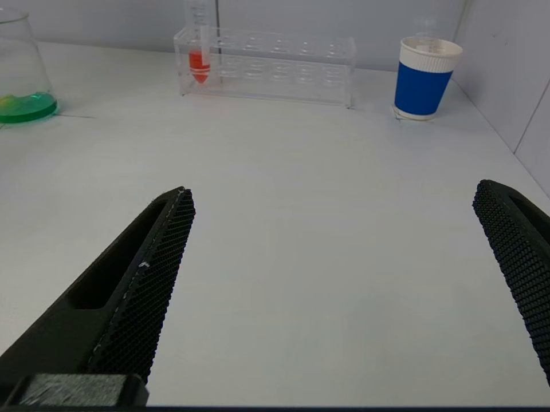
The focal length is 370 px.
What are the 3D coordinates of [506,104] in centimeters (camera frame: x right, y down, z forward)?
(29.9, -13.1, 45.7)

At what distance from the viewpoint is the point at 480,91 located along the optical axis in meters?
0.530

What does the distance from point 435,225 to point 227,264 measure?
18.6 cm

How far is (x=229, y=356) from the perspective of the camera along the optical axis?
8.91 inches

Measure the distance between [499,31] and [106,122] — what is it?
0.524 meters

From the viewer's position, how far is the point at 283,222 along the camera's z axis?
0.322 meters

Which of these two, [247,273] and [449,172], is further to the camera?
[449,172]

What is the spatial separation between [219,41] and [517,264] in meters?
0.654

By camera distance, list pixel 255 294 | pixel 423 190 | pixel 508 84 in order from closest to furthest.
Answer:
pixel 255 294, pixel 423 190, pixel 508 84

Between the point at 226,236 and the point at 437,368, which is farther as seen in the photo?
the point at 226,236

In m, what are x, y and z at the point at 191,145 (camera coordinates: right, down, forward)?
(-0.091, -0.066, 0.421)

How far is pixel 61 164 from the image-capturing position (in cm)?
38.4

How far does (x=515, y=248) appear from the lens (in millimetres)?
94

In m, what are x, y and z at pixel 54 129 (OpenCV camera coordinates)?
(-0.246, -0.086, 0.438)

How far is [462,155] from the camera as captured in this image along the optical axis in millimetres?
424

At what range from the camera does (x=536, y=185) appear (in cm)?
38.2

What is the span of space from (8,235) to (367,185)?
30.9 centimetres

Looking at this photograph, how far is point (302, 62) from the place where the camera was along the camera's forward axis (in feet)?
1.966

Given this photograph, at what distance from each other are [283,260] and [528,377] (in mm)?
178

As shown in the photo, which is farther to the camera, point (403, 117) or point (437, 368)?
point (403, 117)

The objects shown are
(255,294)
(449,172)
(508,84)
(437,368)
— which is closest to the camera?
(437,368)

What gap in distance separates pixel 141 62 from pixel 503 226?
2.098ft

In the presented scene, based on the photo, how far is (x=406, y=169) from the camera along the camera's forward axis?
1.302 ft
